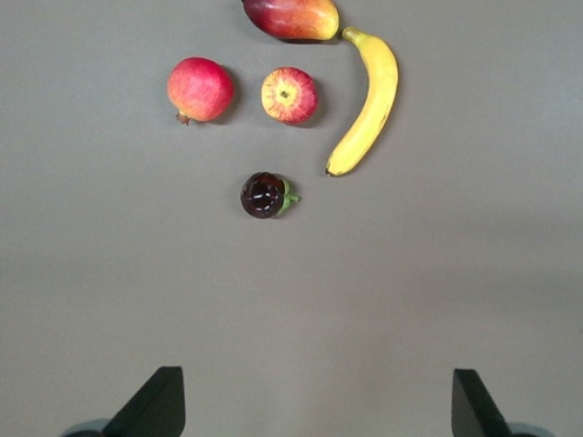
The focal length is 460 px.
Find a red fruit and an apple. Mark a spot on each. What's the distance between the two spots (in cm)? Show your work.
Red fruit: pixel (199, 86), depth ≈ 55.8 cm
Apple: pixel (289, 92), depth ≈ 55.3 cm
Offset in the image plane ≈ 11.1 cm
Depth offset = 55.8 − 55.3 = 0.5 cm
Total distance = √(offset in the image plane² + depth offset²) = √(11.1² + 0.5²) = 11.1 cm
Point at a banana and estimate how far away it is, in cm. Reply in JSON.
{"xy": [378, 57], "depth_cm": 56.9}
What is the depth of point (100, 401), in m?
0.708
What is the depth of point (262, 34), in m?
0.606
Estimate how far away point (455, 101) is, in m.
0.607
